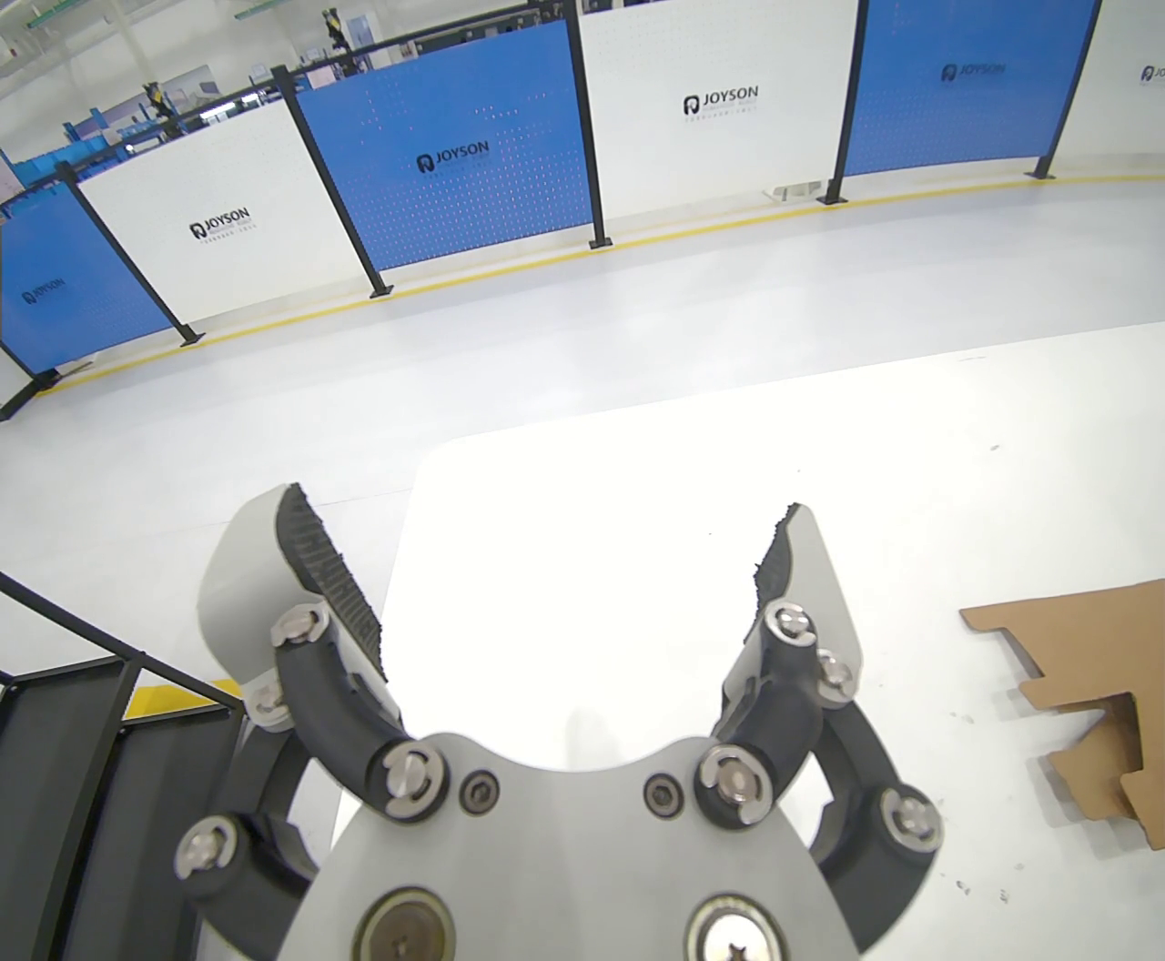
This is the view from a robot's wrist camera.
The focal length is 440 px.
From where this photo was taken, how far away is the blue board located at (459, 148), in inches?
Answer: 88.4
